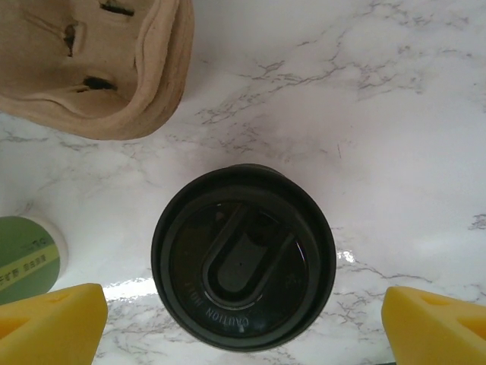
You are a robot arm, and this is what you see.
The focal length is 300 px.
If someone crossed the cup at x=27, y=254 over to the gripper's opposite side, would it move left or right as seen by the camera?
right
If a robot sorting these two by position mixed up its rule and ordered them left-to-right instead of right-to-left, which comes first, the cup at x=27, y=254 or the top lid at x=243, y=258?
the cup
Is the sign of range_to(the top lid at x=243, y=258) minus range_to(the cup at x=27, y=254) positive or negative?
negative
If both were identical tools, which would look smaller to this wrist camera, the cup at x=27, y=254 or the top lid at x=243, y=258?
the cup
